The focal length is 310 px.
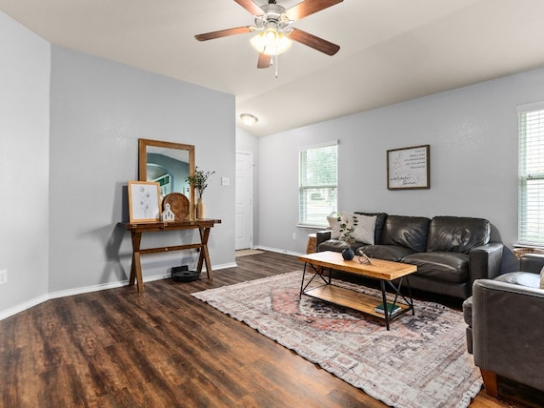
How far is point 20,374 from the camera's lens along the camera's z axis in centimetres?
196

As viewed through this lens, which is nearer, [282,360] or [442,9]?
[282,360]

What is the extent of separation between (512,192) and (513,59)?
4.67 ft

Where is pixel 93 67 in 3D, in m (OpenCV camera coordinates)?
(-2.10, -1.62, 3.68)

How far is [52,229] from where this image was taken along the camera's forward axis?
344 centimetres

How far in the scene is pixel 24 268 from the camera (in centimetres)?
311

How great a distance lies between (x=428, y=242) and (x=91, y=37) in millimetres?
4567

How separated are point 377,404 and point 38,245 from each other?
349cm

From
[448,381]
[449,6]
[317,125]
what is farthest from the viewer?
[317,125]

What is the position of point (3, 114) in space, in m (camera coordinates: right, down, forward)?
(-2.48, -0.82, 2.88)

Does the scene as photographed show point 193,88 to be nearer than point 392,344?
No

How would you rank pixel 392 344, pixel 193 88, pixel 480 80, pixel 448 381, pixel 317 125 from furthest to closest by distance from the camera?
pixel 317 125 > pixel 193 88 > pixel 480 80 > pixel 392 344 > pixel 448 381

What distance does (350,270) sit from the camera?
281 centimetres

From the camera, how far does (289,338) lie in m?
2.41

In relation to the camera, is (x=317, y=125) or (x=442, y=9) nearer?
(x=442, y=9)

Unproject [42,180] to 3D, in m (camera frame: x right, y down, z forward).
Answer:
(-2.45, -0.25, 3.32)

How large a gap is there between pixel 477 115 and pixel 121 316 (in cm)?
456

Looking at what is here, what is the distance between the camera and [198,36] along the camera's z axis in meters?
2.49

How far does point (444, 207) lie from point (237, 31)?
3.36m

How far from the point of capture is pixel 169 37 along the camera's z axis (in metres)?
3.36

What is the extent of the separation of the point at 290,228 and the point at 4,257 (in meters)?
4.38

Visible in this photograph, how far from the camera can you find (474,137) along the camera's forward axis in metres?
3.85

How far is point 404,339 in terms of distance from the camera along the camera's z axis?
2.38 meters
